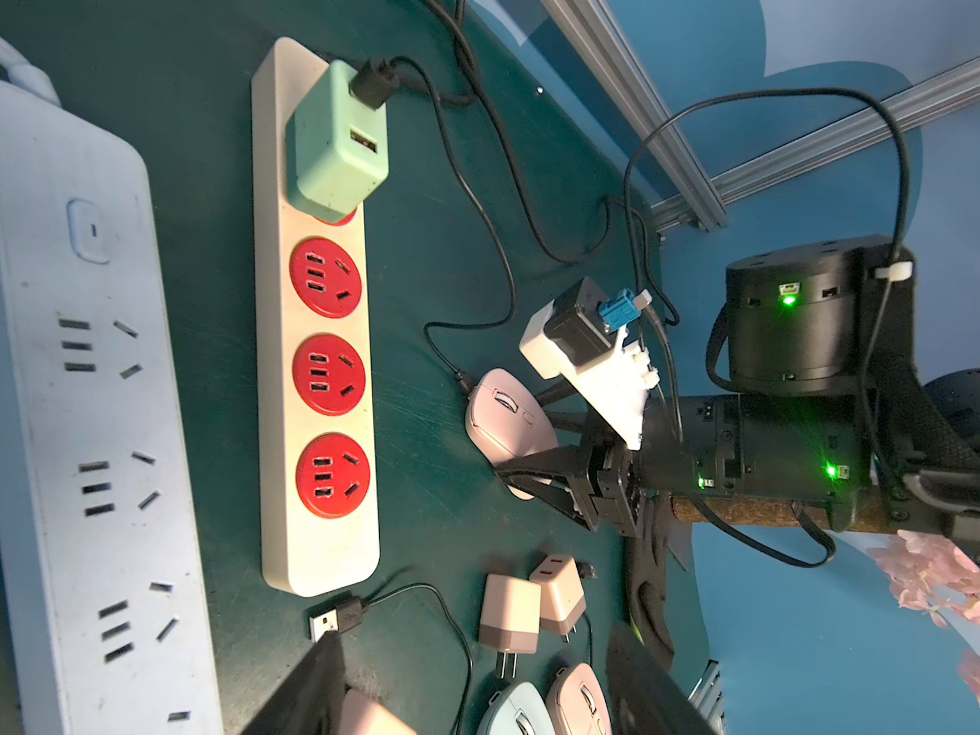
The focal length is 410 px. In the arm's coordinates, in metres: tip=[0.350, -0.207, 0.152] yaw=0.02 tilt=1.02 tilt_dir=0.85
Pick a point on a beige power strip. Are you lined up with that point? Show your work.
Beige power strip: pixel (318, 478)
Spot straight below the gripper: (269, 574)
Offset right in the picture ≈ 0.014 m
Offset up in the picture ≈ 0.037 m
Picture right, in the arm's axes = (cos(yaw), sin(yaw)) = (cos(0.02), sin(0.02)) = (1.000, 0.020)
Picture up, in the arm's axes = (-sin(yaw), cos(yaw)) = (-0.020, 1.000)
Move = offset right · picture right + offset up · picture up = 0.014 · (1.000, 0.020) + 0.037 · (-0.020, 1.000) = (0.013, 0.037) m
New position = tip + move = (0.350, -0.207) + (0.013, 0.037) = (0.363, -0.170) m
Distance to move = √(0.013² + 0.037²) = 0.039 m
Lined up (within 0.02 m)? 0.039 ≥ 0.02, so no
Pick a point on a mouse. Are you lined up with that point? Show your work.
Mouse: pixel (506, 422)
Spot straight below the gripper: (269, 574)
Offset right in the picture ≈ 0.157 m
Offset up in the picture ≈ 0.078 m
Picture right, in the arm's axes = (cos(yaw), sin(yaw)) = (cos(0.02), sin(0.02)) = (1.000, 0.020)
Picture up, in the arm's axes = (-sin(yaw), cos(yaw)) = (-0.020, 1.000)
Move = offset right · picture right + offset up · picture up = 0.157 · (1.000, 0.020) + 0.078 · (-0.020, 1.000) = (0.155, 0.081) m
New position = tip + move = (0.350, -0.207) + (0.155, 0.081) = (0.505, -0.126) m
Distance to move = √(0.155² + 0.081²) = 0.175 m
Lined up (within 0.02 m)? 0.175 ≥ 0.02, so no
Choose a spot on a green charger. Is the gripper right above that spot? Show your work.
Green charger: pixel (339, 151)
Spot straight below the gripper: (269, 574)
Offset right in the picture ≈ -0.011 m, after correcting for the viewing angle (in raw pixels, the point is right of the landing spot)
Offset up in the picture ≈ 0.151 m
Picture right, in the arm's axes = (cos(yaw), sin(yaw)) = (cos(0.02), sin(0.02)) = (1.000, 0.020)
Picture up, in the arm's axes = (-sin(yaw), cos(yaw)) = (-0.020, 1.000)
Move = offset right · picture right + offset up · picture up = -0.011 · (1.000, 0.020) + 0.151 · (-0.020, 1.000) = (-0.014, 0.151) m
New position = tip + move = (0.350, -0.207) + (-0.014, 0.151) = (0.336, -0.056) m
Distance to move = √((-0.014)² + 0.151²) = 0.152 m
Lined up (within 0.02 m)? 0.152 ≥ 0.02, so no
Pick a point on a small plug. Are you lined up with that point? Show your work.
Small plug: pixel (375, 82)
Spot straight below the gripper: (269, 574)
Offset right in the picture ≈ -0.005 m, after correcting for the viewing angle (in raw pixels, the point is right of the landing spot)
Offset up in the picture ≈ 0.175 m
Picture right, in the arm's axes = (cos(yaw), sin(yaw)) = (cos(0.02), sin(0.02)) = (1.000, 0.020)
Picture up, in the arm's axes = (-sin(yaw), cos(yaw)) = (-0.020, 1.000)
Move = offset right · picture right + offset up · picture up = -0.005 · (1.000, 0.020) + 0.175 · (-0.020, 1.000) = (-0.009, 0.175) m
New position = tip + move = (0.350, -0.207) + (-0.009, 0.175) = (0.341, -0.032) m
Distance to move = √((-0.009)² + 0.175²) = 0.175 m
Lined up (within 0.02 m)? 0.175 ≥ 0.02, so no
